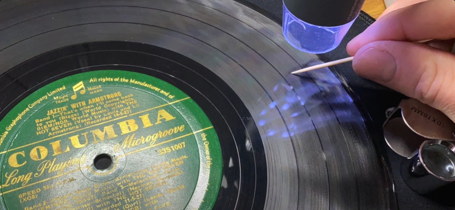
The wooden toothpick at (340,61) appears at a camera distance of 16.8 centimetres.
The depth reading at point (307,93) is 17.5 centimetres.
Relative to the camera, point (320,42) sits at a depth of 17.3 centimetres.
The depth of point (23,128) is 16.4 centimetres.
